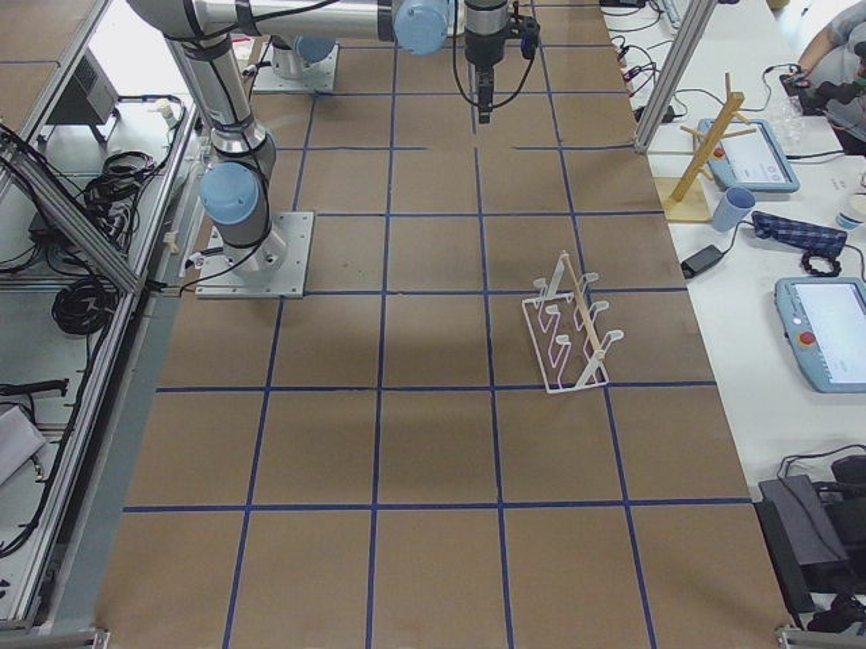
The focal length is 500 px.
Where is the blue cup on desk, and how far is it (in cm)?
(736, 202), 130.9 cm
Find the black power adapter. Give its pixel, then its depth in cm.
(700, 261), 128.7 cm
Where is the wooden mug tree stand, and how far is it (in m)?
(685, 196), 1.392 m
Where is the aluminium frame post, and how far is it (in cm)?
(694, 27), 110.2 cm
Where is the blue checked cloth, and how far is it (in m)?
(793, 233), 1.308 m
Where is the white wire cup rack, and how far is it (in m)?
(562, 315), 1.146 m
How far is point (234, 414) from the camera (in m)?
1.037
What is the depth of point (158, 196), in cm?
220.1
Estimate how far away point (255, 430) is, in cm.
102.0
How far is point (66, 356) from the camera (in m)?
1.845
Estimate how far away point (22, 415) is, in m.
1.667
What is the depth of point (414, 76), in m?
1.578
